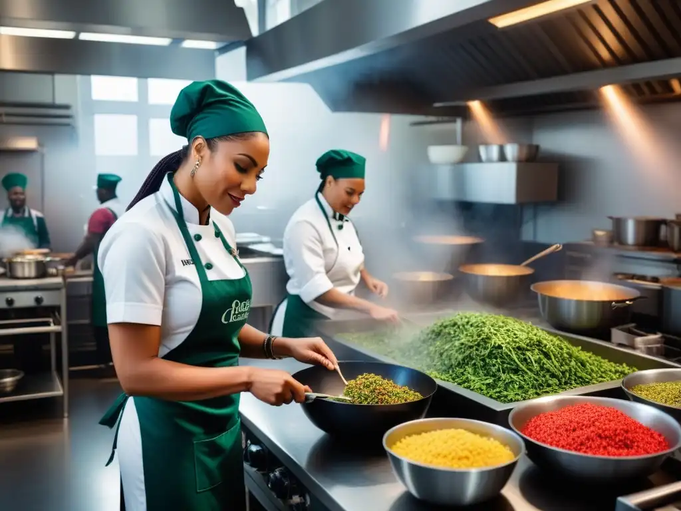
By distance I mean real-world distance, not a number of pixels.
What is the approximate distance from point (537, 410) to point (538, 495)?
22 cm

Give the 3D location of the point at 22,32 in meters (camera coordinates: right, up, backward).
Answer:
(-1.62, 1.13, -3.30)

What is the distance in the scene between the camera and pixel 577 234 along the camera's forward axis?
14.2ft

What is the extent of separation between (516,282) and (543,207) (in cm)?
207

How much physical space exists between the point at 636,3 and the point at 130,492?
2.23m

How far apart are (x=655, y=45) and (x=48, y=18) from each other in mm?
2533

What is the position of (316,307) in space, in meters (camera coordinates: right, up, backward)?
(-0.11, -0.24, -2.98)

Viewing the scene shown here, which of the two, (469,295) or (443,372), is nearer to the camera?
(443,372)

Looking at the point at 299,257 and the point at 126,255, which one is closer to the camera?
the point at 126,255

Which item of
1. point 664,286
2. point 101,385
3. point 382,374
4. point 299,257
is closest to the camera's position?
point 382,374

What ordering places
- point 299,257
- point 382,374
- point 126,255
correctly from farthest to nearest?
point 299,257 → point 382,374 → point 126,255

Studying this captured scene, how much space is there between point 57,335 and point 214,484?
4116 mm

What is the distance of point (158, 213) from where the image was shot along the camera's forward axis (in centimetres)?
141

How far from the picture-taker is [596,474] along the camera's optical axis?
1.14 meters

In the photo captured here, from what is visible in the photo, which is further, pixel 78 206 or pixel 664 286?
pixel 78 206

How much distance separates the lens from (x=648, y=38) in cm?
249

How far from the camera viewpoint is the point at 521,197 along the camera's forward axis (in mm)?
4164

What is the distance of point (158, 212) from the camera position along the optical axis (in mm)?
1410

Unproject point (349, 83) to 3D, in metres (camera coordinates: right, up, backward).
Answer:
(0.05, 0.98, -3.70)

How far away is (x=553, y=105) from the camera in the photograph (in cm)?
398

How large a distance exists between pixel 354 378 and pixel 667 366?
892mm

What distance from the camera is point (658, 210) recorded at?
3.87 meters

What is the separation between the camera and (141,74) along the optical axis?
357cm
